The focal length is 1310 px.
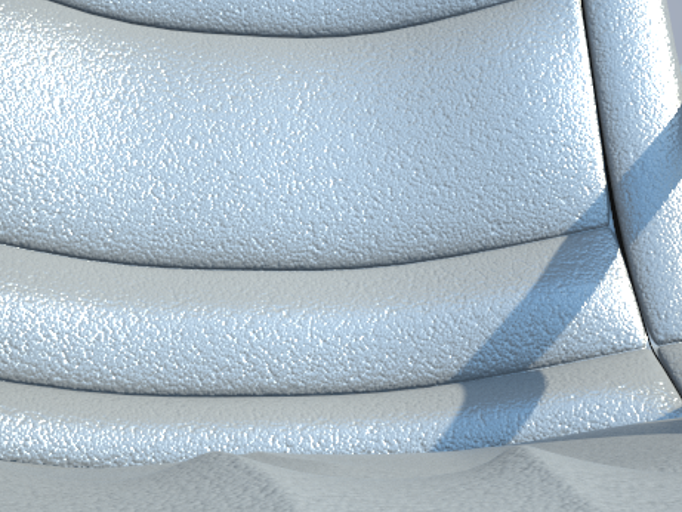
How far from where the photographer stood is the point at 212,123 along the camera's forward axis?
933 millimetres

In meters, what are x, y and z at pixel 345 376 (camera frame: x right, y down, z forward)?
(0.00, 0.08, 0.87)

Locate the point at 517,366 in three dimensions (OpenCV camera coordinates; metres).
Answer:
(0.12, 0.07, 0.88)

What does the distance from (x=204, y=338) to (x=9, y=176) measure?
167mm

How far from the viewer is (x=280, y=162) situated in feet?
3.06

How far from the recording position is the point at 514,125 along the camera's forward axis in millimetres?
951

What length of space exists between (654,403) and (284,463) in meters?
0.30

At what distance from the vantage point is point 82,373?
2.72 ft

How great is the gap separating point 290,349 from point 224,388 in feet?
0.16

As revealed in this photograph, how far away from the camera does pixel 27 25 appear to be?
3.02ft

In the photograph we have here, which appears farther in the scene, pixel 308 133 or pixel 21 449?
pixel 308 133

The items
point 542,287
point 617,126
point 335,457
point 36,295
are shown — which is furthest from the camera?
point 617,126

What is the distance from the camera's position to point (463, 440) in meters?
0.82

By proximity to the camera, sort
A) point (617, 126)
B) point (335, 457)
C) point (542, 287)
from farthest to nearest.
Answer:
point (617, 126), point (542, 287), point (335, 457)

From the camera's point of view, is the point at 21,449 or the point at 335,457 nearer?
the point at 335,457

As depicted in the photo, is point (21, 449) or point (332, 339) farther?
point (332, 339)

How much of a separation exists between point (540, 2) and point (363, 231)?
24cm

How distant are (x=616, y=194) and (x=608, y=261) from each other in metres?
0.05

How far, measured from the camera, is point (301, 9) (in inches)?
39.2

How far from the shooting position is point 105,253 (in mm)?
885

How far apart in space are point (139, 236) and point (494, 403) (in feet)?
0.86

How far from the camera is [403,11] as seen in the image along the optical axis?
1002mm

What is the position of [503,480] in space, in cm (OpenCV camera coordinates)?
(6, 8, 45)
